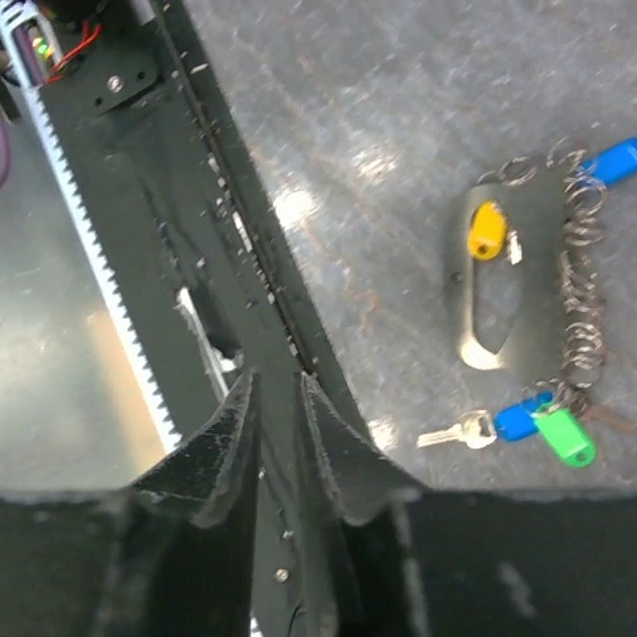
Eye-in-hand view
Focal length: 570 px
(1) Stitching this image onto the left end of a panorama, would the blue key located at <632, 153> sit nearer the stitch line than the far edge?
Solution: Yes.
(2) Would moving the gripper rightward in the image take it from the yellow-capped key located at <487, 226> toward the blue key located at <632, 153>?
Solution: Yes.
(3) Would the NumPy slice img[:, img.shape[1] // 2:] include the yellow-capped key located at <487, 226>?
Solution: Yes.
